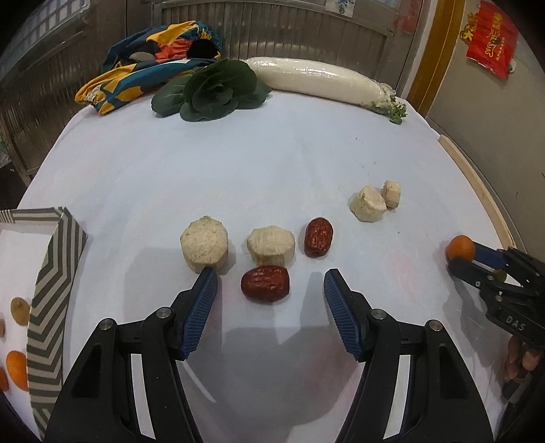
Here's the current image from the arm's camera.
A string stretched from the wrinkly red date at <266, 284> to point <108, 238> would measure thirteen centimetres.
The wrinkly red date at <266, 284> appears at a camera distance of eleven centimetres.
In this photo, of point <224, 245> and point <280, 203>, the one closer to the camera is point <224, 245>.
